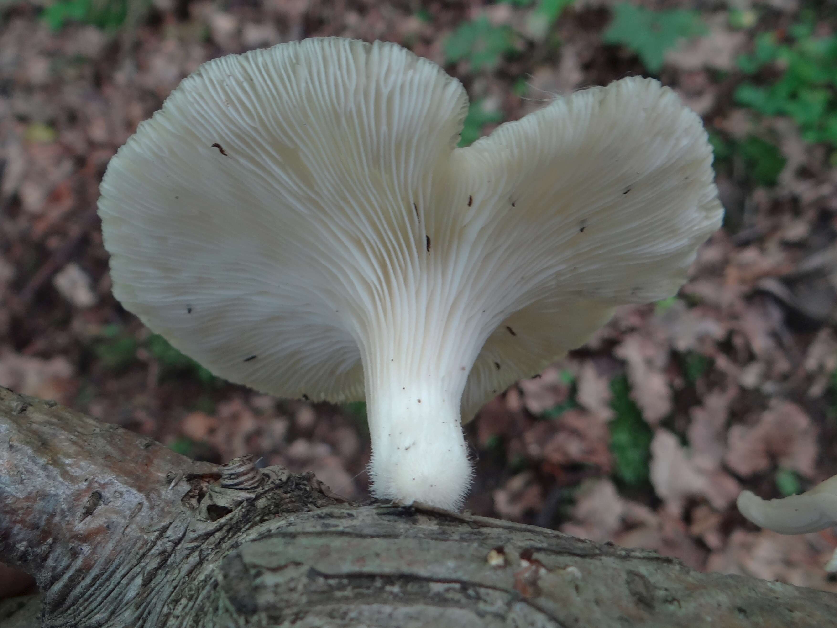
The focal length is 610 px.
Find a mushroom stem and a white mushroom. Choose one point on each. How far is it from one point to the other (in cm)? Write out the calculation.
Mushroom stem: pixel (416, 434), depth ≈ 8.7 cm
White mushroom: pixel (396, 234), depth ≈ 9.2 cm
Gap across the image ≈ 2.9 cm
Depth gap = 9.2 − 8.7 = 0.5 cm
Distance = √(gap across the image² + depth gap²) = √(2.9² + 0.5²) = 2.9 cm
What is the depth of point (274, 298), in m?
0.106
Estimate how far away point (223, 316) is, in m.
0.111
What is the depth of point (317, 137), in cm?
7.9
